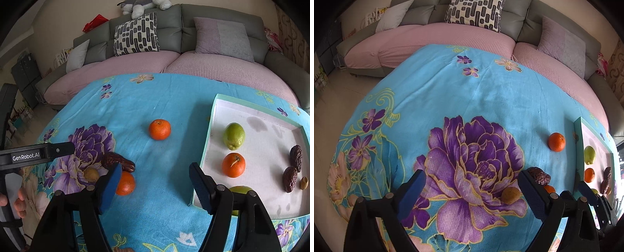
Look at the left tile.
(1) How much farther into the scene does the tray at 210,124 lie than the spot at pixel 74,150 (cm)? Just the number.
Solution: 3.2
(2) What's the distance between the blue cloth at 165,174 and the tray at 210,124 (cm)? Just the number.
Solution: 10.9
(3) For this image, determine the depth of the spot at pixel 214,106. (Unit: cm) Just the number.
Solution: 21.0
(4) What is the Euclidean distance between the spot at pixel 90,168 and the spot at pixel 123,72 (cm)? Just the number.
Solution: 50.9
